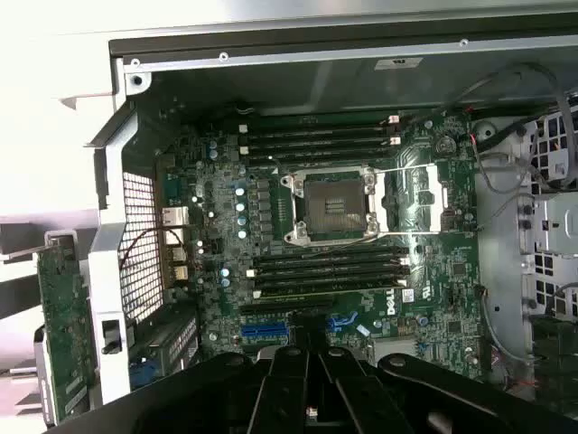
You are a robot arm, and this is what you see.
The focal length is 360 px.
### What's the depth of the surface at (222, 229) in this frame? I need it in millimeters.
350 millimeters

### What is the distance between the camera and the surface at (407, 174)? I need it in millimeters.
346 millimeters

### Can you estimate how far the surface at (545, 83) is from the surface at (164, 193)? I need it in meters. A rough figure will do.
0.35 meters

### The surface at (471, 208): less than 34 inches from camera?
yes

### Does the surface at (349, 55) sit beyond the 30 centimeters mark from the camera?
no

